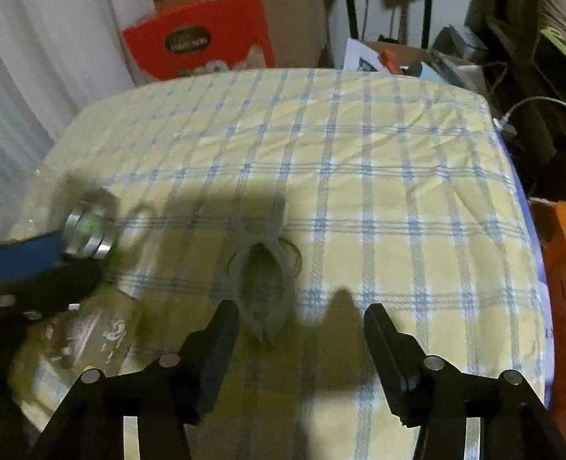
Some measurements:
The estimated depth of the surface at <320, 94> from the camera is 24 centimeters.
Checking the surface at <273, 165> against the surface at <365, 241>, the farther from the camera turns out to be the surface at <273, 165>.
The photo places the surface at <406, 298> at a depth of 14 centimeters.
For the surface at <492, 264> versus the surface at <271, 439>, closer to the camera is the surface at <271, 439>.
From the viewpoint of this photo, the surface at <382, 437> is 10 centimeters away.
